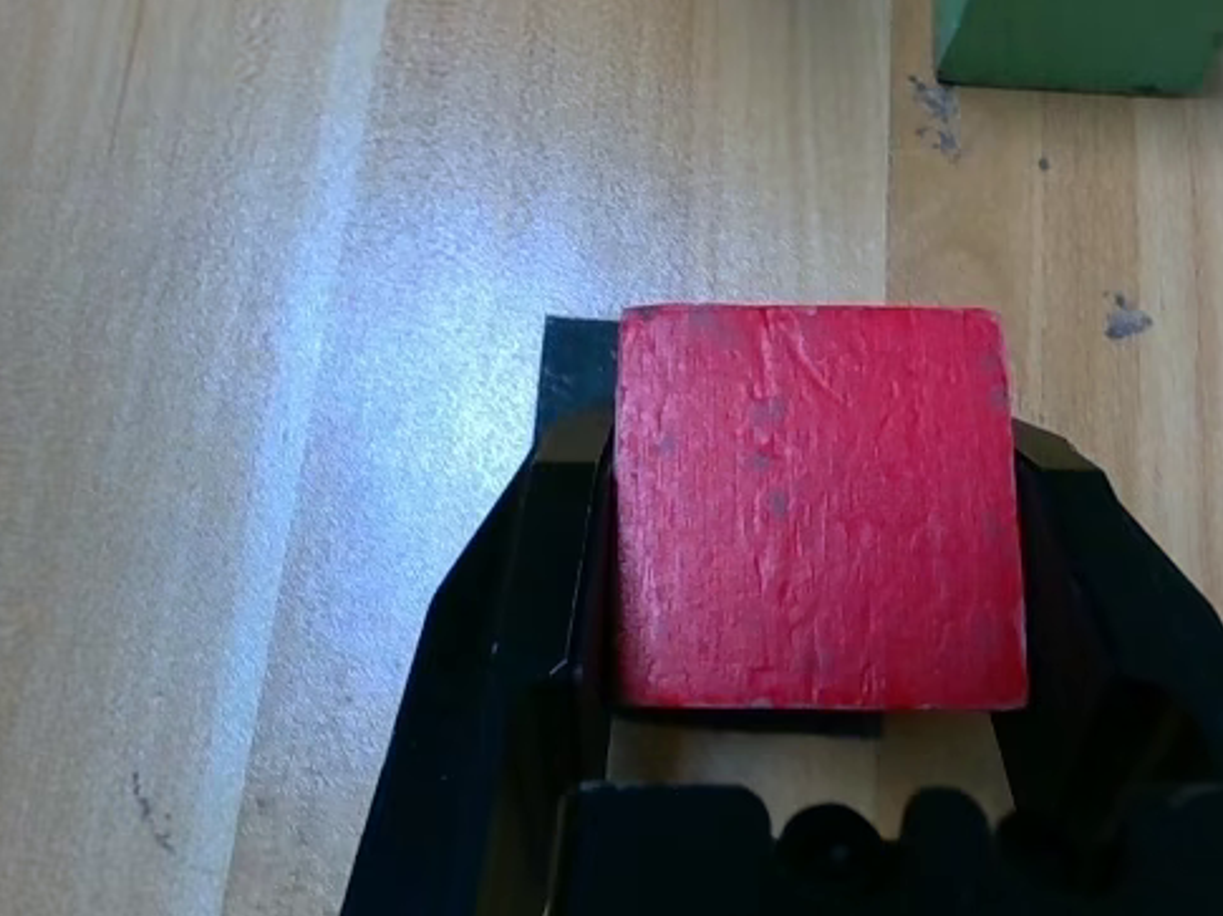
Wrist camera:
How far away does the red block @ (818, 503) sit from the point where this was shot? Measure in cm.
10.1 centimetres
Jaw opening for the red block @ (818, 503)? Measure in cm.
4.1 centimetres
